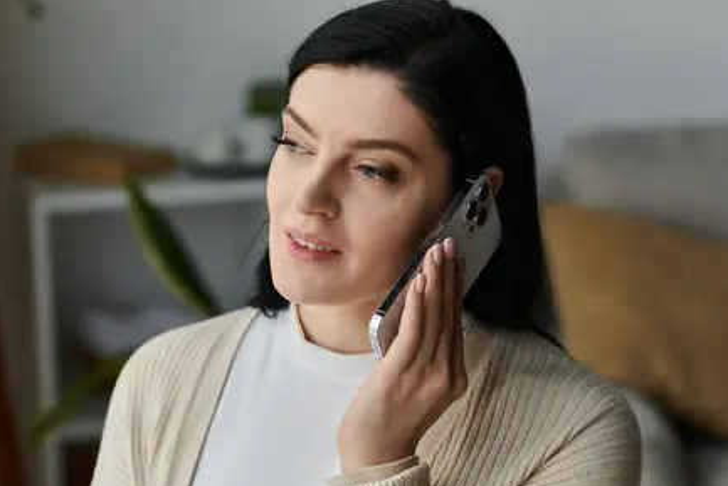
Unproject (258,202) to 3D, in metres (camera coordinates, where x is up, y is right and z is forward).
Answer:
(0.07, -0.18, 2.83)

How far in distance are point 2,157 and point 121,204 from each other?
0.98 ft

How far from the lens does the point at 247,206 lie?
2887 millimetres

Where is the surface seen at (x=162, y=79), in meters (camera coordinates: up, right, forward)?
(0.28, -0.34, 2.80)

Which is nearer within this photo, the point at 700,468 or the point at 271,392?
the point at 271,392

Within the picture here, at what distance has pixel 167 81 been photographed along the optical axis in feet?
9.21

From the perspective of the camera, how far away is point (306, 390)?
1.18m

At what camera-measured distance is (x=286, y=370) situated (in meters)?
1.20

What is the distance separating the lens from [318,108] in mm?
1093

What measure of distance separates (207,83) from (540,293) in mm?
1660

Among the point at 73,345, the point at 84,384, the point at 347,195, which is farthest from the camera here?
the point at 73,345

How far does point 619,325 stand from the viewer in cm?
247

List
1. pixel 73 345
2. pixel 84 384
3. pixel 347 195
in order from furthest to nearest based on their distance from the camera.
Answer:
pixel 73 345 > pixel 84 384 > pixel 347 195

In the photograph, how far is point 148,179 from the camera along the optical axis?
104 inches

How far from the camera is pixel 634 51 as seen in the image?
297 centimetres

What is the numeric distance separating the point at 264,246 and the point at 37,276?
52.8 inches

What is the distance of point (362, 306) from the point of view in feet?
3.81

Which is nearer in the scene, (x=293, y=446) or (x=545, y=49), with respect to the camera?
(x=293, y=446)

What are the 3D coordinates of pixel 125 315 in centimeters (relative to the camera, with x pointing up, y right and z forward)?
(-12, -40, 277)

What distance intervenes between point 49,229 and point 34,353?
237mm

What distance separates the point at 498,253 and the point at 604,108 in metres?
1.85

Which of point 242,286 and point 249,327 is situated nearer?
point 249,327

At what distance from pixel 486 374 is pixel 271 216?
7.6 inches
